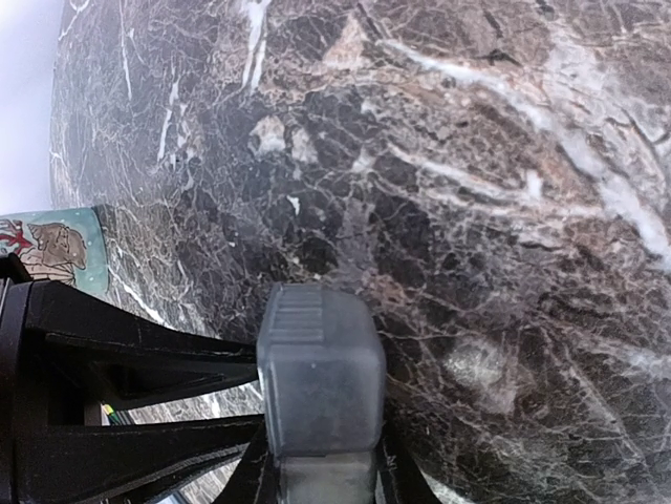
1. I'm trying to figure out if the spot at pixel (100,232) or the box near (320,368) is closer to the camera. Which?
box near (320,368)
2. The spot at pixel (102,36) or the spot at pixel (295,146), farther from camera?
spot at pixel (102,36)
3. The spot at pixel (236,314): less than 0.08 metres from camera?
no
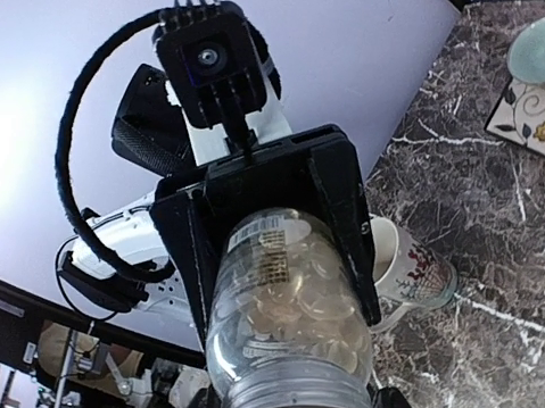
4. I'm trying to figure out if the spot at pixel (538,329) or the spot at pixel (364,27) is closer to the camera. Which?
spot at pixel (538,329)
5. The spot at pixel (501,349) or the spot at pixel (325,196), farther from camera?
spot at pixel (501,349)
6. The spot at pixel (174,371): less than 0.7 metres from camera?
no
